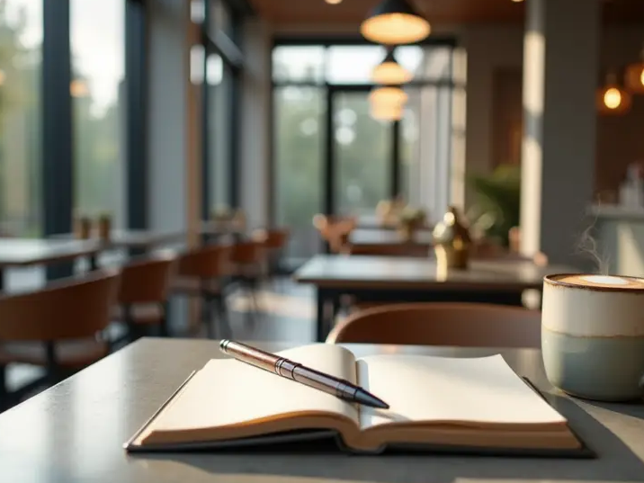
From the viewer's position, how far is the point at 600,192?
872cm

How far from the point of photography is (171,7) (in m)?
6.27

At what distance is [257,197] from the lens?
10.3m

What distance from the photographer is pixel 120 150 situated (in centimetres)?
598

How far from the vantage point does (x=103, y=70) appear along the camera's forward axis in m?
5.36

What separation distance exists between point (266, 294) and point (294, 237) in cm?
223

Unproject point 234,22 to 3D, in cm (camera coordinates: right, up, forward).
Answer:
(-111, 278, 982)

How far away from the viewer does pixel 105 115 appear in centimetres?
549

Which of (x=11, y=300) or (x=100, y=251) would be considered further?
(x=100, y=251)

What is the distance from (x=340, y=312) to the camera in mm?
6897

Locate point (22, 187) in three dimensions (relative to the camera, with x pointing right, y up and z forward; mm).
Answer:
(-1658, 299, 4310)

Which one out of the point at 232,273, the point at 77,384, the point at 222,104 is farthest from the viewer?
the point at 222,104

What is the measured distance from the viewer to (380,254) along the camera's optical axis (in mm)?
3973

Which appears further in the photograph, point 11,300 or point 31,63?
point 31,63

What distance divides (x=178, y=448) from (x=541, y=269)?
2407 millimetres

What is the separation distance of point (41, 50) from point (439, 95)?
7.07 meters

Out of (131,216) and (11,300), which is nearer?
(11,300)

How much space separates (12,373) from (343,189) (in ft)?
22.6

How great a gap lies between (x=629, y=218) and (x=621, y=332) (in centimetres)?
444

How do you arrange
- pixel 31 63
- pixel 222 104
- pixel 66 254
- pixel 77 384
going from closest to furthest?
1. pixel 77 384
2. pixel 66 254
3. pixel 31 63
4. pixel 222 104

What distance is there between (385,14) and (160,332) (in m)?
2.57

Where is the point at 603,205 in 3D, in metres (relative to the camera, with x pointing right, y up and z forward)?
(2.17, 0.28, 5.85)

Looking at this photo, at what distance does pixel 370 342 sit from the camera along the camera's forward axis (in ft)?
4.92
